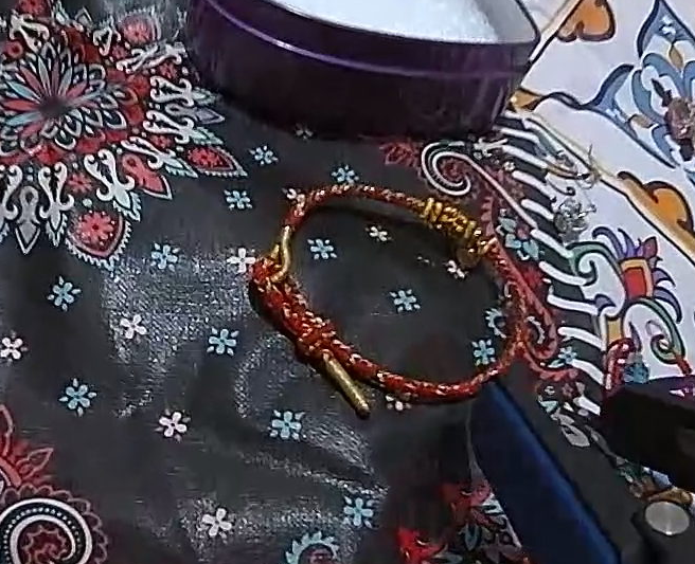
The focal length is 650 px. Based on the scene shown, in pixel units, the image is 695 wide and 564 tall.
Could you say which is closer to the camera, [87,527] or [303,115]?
[87,527]

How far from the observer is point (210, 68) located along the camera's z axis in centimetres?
16.9

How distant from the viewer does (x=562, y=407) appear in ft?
0.49

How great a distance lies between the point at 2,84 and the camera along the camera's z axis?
0.473 feet

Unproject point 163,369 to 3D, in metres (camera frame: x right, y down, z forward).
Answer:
(-0.037, 0.018, 0.129)

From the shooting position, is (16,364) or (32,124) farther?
(32,124)

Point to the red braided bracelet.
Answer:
[394,288]

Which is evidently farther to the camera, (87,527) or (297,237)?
(297,237)

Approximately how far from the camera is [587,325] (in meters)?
0.17

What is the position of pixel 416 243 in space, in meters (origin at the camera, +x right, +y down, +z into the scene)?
(0.018, -0.009, 0.165)

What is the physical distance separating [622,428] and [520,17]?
0.394 ft

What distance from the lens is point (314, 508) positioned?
12.1 centimetres

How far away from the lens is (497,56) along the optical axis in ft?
0.55

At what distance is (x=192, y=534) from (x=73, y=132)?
99mm

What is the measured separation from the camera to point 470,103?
18.0 centimetres

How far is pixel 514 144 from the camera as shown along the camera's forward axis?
0.20 metres

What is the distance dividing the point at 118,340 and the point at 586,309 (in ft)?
0.39

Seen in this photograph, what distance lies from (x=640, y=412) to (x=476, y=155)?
0.301 ft
